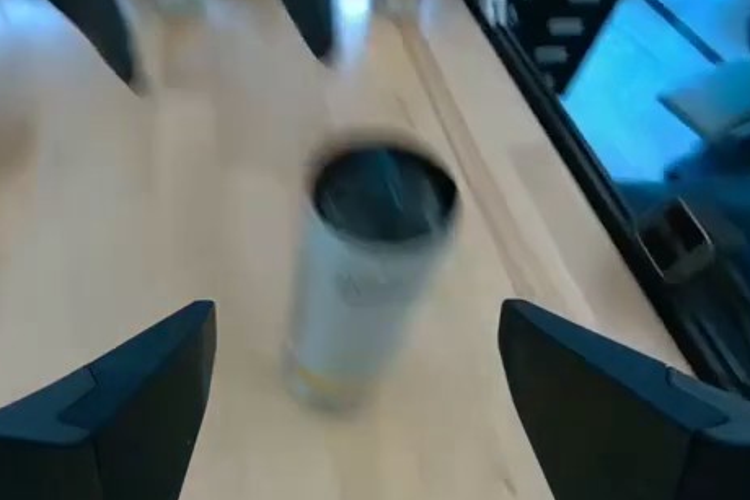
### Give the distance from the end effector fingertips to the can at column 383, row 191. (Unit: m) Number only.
0.102

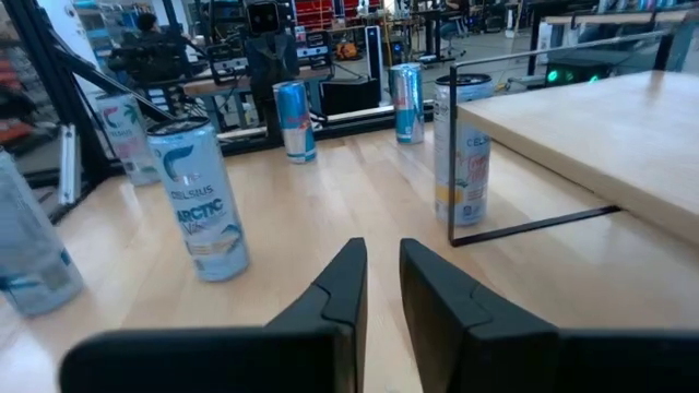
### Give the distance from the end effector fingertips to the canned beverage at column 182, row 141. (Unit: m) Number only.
0.234

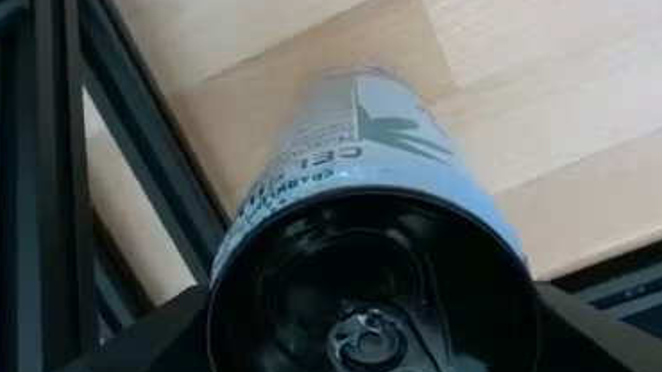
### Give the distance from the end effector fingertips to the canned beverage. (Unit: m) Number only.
0.016

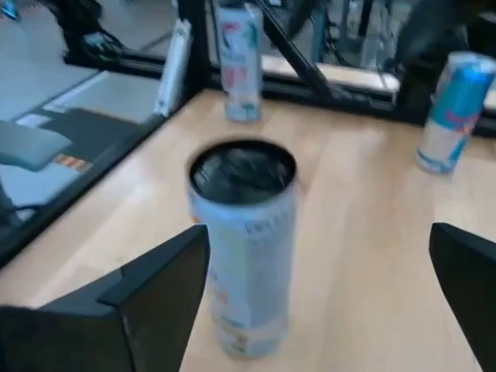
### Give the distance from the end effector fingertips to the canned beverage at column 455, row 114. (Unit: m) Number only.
0.332

